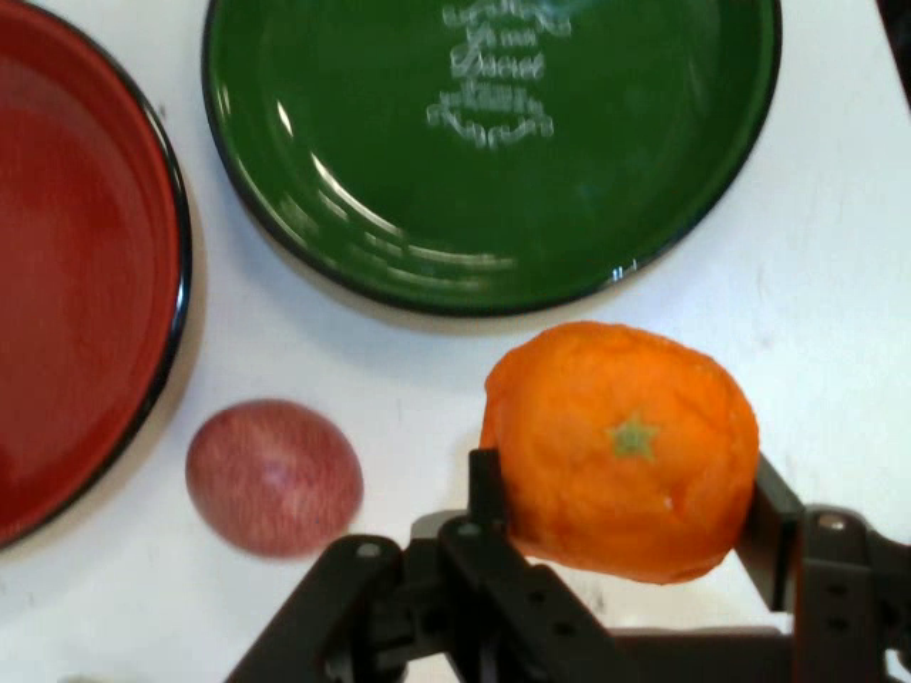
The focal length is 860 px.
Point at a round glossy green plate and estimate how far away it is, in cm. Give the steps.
Location: (491, 150)
Endpoints: (221, 157), (746, 157)
Size in the image = 746 - 221 = 525 px
Physical size: about 20.4 cm
Distance = focal length * physical size / size in the image = 860 * 20.4 / 525 = 33.4 cm
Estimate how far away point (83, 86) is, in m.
0.361
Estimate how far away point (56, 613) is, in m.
0.357
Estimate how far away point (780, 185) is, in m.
0.352
